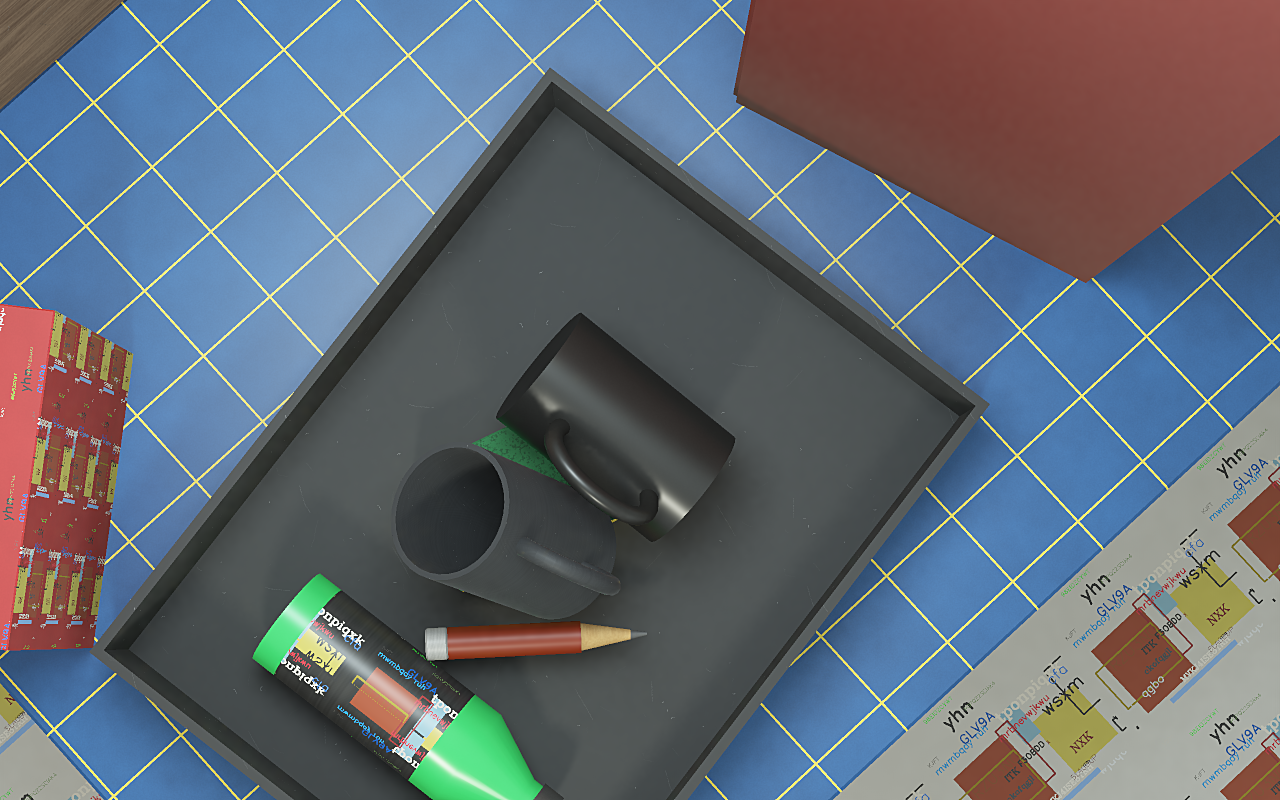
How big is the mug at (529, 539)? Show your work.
True size: about 12.6 cm
Endpoints: (396, 491), (611, 569)
Size in pixels = sqrt((611 - 396)^2 + (569 - 491)^2) = 229 px
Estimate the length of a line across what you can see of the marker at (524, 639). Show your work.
True size: about 12.1 cm
Endpoints: (425, 644), (646, 633)
Size in pixels = sqrt((646 - 425)^2 + (644 - 633)^2) = 221 px
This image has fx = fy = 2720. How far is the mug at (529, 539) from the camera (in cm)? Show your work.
Distance = focal length * true size / size in pixels = 2720 * 12.6 / 229 = 149.7 cm
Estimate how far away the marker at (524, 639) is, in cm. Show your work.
Distance = focal length * true size / size in pixels = 2720 * 12.1 / 221 = 148.9 cm
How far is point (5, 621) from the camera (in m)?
1.315
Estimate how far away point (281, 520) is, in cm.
152.8
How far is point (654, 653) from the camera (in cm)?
152.2
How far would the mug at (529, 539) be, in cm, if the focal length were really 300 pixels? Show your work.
Distance = focal length * true size / size in pixels = 300 * 12.6 / 229 = 16.5 cm
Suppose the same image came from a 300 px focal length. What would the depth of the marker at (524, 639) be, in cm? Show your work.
Distance = focal length * true size / size in pixels = 300 * 12.1 / 221 = 16.4 cm
